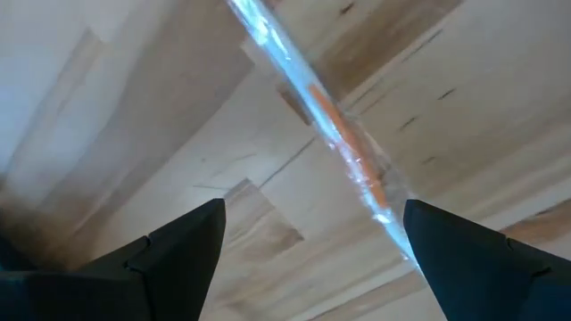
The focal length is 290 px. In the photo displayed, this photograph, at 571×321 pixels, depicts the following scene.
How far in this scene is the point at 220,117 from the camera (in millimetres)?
129

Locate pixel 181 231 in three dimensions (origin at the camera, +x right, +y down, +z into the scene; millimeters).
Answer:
(-28, 18, 76)

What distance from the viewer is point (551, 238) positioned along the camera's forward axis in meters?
0.119

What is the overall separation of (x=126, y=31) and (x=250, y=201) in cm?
9.2

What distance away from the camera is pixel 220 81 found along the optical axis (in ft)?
0.402

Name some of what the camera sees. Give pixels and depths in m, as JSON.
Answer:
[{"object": "orange handle", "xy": [354, 144], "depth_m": 0.121}]

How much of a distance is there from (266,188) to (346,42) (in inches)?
2.84

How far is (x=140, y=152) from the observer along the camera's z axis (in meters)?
0.144

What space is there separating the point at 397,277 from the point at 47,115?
19.4 cm

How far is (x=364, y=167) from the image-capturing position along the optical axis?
0.407 feet

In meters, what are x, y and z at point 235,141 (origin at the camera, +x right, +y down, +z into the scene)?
(-0.024, -0.010, 0.132)

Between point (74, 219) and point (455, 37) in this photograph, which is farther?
point (74, 219)

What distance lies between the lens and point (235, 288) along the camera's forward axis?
6.49 inches

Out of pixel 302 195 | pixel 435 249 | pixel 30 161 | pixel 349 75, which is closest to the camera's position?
pixel 435 249

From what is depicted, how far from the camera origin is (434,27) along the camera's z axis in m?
0.100

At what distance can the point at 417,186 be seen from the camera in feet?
0.402

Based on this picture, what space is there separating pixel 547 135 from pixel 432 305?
0.304 ft

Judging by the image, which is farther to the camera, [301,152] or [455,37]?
[301,152]
